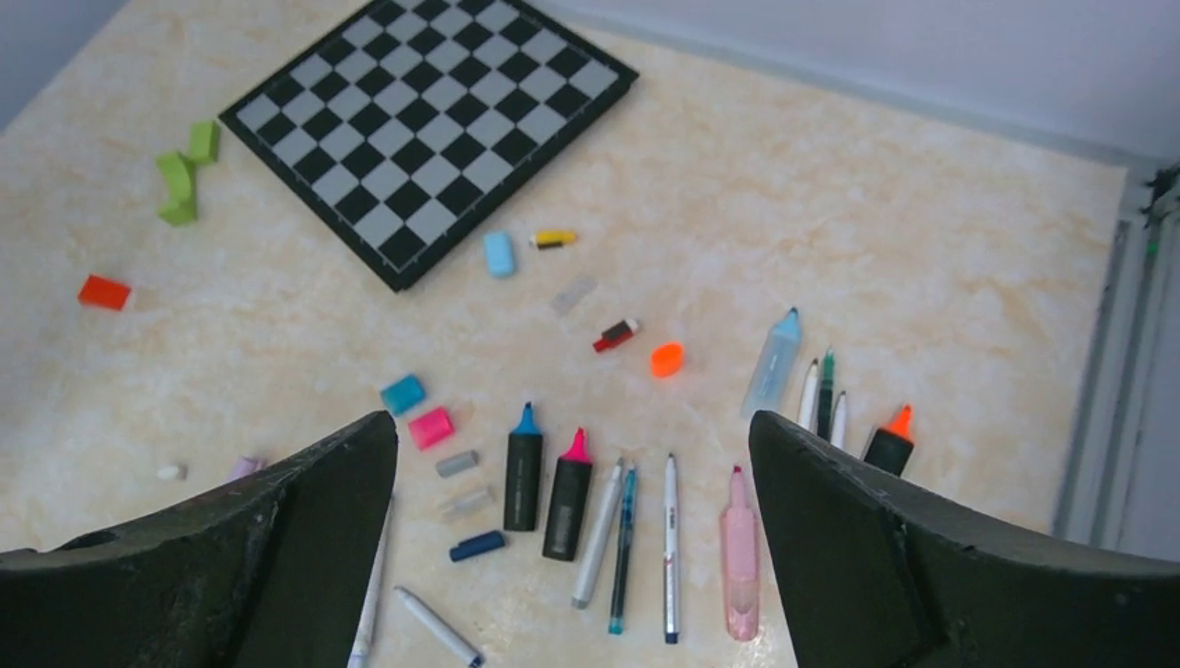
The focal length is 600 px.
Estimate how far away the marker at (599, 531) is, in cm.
42.7
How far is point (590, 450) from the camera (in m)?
0.48
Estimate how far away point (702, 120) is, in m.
0.58
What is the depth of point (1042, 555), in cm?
6.4
